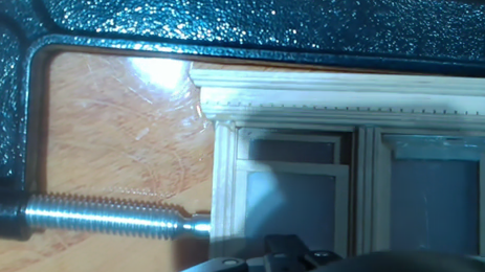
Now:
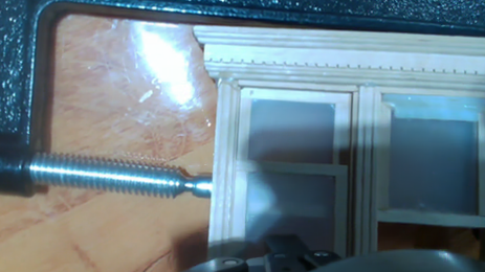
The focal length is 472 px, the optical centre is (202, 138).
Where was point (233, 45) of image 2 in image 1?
[230, 87]
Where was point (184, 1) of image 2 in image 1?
[180, 40]
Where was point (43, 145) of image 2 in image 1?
[38, 186]
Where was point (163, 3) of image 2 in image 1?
[159, 44]
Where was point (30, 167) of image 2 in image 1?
[26, 212]
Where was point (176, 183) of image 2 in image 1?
[174, 225]
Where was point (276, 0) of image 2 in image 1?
[273, 38]
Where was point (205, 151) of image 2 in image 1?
[204, 188]
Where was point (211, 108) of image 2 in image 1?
[209, 144]
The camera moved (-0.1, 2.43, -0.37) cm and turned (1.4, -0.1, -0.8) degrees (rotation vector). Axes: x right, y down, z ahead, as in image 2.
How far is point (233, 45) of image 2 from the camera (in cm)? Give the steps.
In image 1: (230, 87)
Lens distortion: small
Without the rotation = (230, 87) rotated by (-1.4, 0.1, 0.8) degrees = (231, 99)
Shift in y = 99 - 45 = 54 px
Pixels from centre = 99 - 138 = -39 px
Depth = (focal length * move down - pixels from centre * move ahead) / shift = (472 * 2.43 - (-39) * (-0.37)) / 54 = (1146.96 - 14.43) / 54 = 1132.53 / 54 = 21.0 cm
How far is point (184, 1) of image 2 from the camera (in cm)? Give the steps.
In image 1: (180, 40)
Lens distortion: small
Without the rotation = (180, 40) rotated by (-1.4, 0.1, 0.8) degrees = (182, 52)
Shift in y = 52 - 1 = 51 px
Pixels from centre = 52 - 138 = -86 px
Depth = (focal length * move down - pixels from centre * move ahead) / shift = (472 * 2.43 - (-86) * (-0.37)) / 51 = (1146.96 - 31.82) / 51 = 1115.14 / 51 = 21.9 cm
